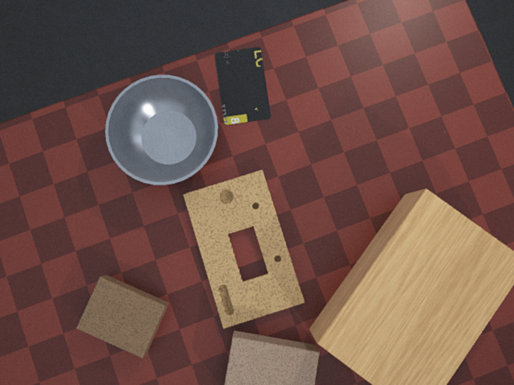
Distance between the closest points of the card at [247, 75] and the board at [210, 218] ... 6cm
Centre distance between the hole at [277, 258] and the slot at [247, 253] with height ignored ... 3cm
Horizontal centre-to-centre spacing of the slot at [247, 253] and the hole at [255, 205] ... 5cm
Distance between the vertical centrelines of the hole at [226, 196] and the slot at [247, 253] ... 7cm
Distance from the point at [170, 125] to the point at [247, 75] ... 11cm
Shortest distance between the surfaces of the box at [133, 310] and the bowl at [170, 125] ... 11cm
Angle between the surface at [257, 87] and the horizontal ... 0 deg
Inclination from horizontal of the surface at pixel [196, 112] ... 48 deg
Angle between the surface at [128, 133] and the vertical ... 40 deg
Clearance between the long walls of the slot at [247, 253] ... 3cm
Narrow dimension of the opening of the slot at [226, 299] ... 1cm
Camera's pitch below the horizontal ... 84 deg
